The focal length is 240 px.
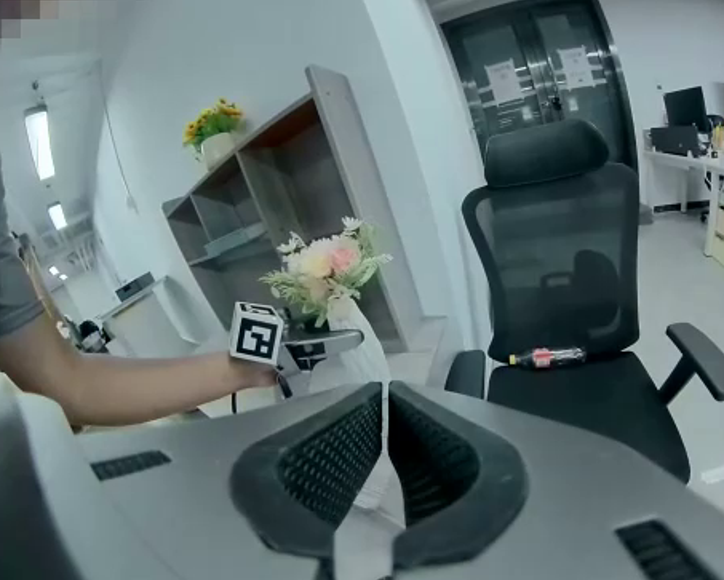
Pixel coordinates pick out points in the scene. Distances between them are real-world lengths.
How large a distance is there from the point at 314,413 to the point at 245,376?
34.2 centimetres

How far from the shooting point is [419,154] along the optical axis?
39.6 centimetres

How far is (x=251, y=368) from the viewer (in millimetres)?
364

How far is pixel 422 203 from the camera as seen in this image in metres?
0.432

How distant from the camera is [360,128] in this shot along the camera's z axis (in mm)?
381

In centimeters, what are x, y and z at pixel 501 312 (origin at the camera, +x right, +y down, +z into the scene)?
(39.2, 6.9, 62.4)

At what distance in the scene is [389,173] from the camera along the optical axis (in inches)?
16.73

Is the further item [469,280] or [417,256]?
[469,280]

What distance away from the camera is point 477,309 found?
29.01 inches

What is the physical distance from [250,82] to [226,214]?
0.379 meters

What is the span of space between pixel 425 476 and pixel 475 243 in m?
0.631

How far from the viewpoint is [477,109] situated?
184.1cm

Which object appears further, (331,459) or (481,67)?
(481,67)

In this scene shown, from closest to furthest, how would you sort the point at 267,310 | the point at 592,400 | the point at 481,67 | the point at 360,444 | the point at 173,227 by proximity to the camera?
the point at 360,444
the point at 267,310
the point at 592,400
the point at 173,227
the point at 481,67

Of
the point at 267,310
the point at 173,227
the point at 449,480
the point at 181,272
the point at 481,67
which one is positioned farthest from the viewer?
the point at 481,67

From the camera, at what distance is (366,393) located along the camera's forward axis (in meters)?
0.096

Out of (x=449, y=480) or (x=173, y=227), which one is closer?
(x=449, y=480)

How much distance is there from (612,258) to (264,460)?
2.448ft

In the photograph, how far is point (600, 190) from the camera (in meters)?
0.389

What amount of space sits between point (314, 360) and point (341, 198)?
1.088ft

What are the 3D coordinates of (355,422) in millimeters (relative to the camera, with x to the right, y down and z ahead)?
(-3, 49, 85)

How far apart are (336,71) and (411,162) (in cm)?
23.3

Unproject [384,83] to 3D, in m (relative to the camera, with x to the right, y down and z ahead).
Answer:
(0.032, -0.360, 0.340)
